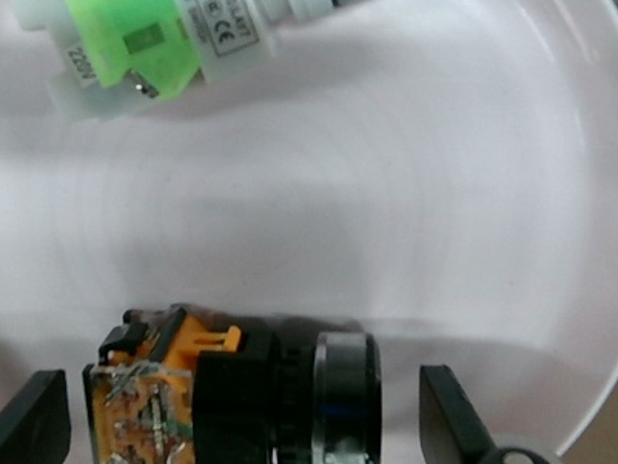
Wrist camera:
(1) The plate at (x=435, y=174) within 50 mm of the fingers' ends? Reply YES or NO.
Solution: NO
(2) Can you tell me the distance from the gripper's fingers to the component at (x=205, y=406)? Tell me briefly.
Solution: Approximately 33 mm.
